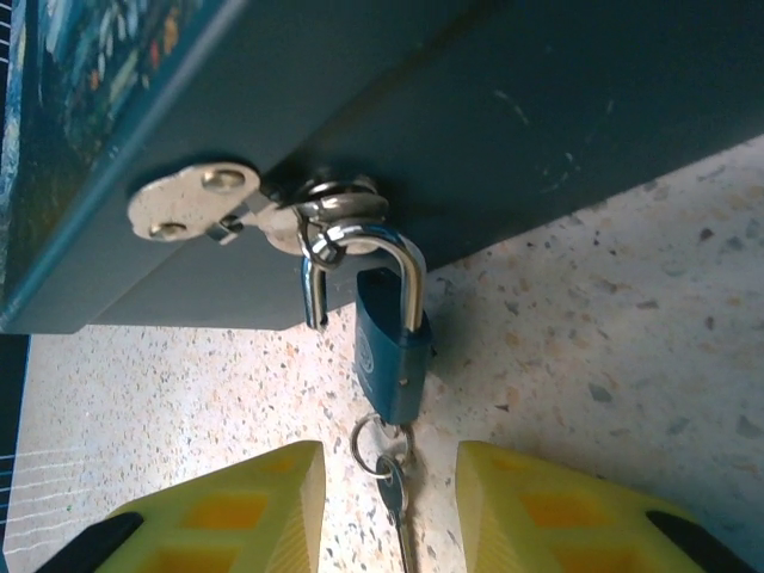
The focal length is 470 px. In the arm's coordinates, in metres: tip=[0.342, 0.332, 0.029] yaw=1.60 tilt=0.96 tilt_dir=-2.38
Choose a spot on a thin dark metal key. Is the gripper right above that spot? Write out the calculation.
Thin dark metal key: at (396, 513)
Going straight down, the gripper lands at: (444, 454)
Error right in the image ≈ -0.013 m
Error up in the image ≈ -0.015 m
Image right, in the arm's axes = (cos(yaw), sin(yaw)) = (cos(1.60), sin(1.60)) = (-0.029, 1.000)
Image up, in the arm's axes = (-sin(yaw), cos(yaw)) = (-1.000, -0.029)
Move = error right × image right + error up × image up = -0.013 × (-0.029, 1.000) + (-0.015) × (-1.000, -0.029) = (0.015, -0.013) m
New position = tip + move = (0.342, 0.332) + (0.015, -0.013) = (0.357, 0.319) m
Length of the move = √(0.015² + (-0.013)²) = 0.01985 m
Lined up (within 0.02 m)? 0.01985 < 0.02, so yes
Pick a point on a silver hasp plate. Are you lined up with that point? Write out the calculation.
Silver hasp plate: at (191, 201)
Going straight down, the gripper lands at: (444, 454)
Error right in the image ≈ 0.014 m, ignoring height (the point only appears left of the landing spot because of the viewpoint)
Error up in the image ≈ 0.038 m
Image right, in the arm's axes = (cos(yaw), sin(yaw)) = (cos(1.60), sin(1.60)) = (-0.029, 1.000)
Image up, in the arm's axes = (-sin(yaw), cos(yaw)) = (-1.000, -0.029)
Move = error right × image right + error up × image up = 0.014 × (-0.029, 1.000) + 0.038 × (-1.000, -0.029) = (-0.038, 0.013) m
New position = tip + move = (0.342, 0.332) + (-0.038, 0.013) = (0.304, 0.345) m
Length of the move = √((-0.038)² + 0.013²) = 0.040 m
Lined up (within 0.02 m)? 0.040 ≥ 0.02, so no
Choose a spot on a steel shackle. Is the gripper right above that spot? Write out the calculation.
Steel shackle: at (413, 282)
Going straight down, the gripper lands at: (444, 454)
Error right in the image ≈ 0.019 m, ignoring height (the point only appears left of the landing spot because of the viewpoint)
Error up in the image ≈ 0.032 m
Image right, in the arm's axes = (cos(yaw), sin(yaw)) = (cos(1.60), sin(1.60)) = (-0.029, 1.000)
Image up, in the arm's axes = (-sin(yaw), cos(yaw)) = (-1.000, -0.029)
Move = error right × image right + error up × image up = 0.019 × (-0.029, 1.000) + 0.032 × (-1.000, -0.029) = (-0.033, 0.018) m
New position = tip + move = (0.342, 0.332) + (-0.033, 0.018) = (0.309, 0.350) m
Length of the move = √((-0.033)² + 0.018²) = 0.038 m
Lined up (within 0.02 m)? 0.038 ≥ 0.02, so no
